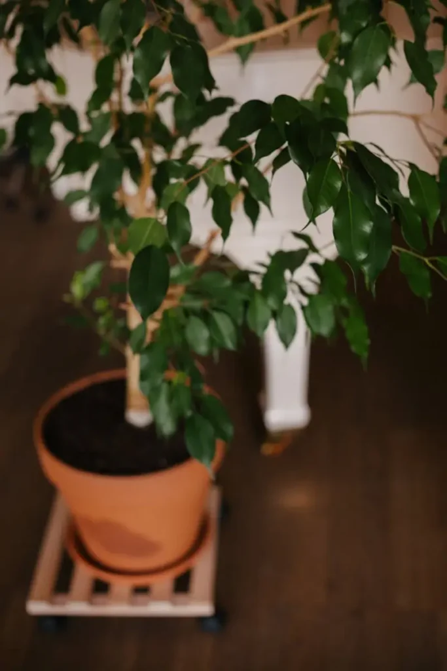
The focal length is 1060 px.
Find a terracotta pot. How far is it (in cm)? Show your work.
Position in the image: (130, 503)
Edges: (35, 419), (186, 554)
Size in pixels = sqrt((186 - 35)**2 + (554 - 419)**2) = 203 px
Actual size ~ 30.0 cm
Distance from the camera = focal length * actual size / size in pixels = 1060 * 30.0 / 203 = 156.7 cm
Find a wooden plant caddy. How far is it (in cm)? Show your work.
Position in the image: (120, 595)
Edges: (31, 582), (214, 585)
Size in pixels = sqrt((214 - 31)**2 + (585 - 582)**2) = 183 px
Actual size ~ 28.2 cm
Distance from the camera = focal length * actual size / size in pixels = 1060 * 28.2 / 183 = 163.3 cm
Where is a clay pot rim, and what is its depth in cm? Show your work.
Position in the image: (84, 386)
Edges: (42, 404), (215, 472)
Size in pixels = sqrt((215 - 42)**2 + (472 - 404)**2) = 186 px
Actual size ~ 28.9 cm
Distance from the camera = focal length * actual size / size in pixels = 1060 * 28.9 / 186 = 164.7 cm
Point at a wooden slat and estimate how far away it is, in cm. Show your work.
Position in the image: (207, 558)
Edges: (199, 603), (217, 488)
Size in pixels = sqrt((217 - 199)**2 + (603 - 488)**2) = 116 px
Actual size ~ 18.0 cm
Distance from the camera = focal length * actual size / size in pixels = 1060 * 18.0 / 116 = 164.5 cm
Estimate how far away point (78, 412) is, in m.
1.635
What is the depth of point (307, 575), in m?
1.729
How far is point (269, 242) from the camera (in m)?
1.601
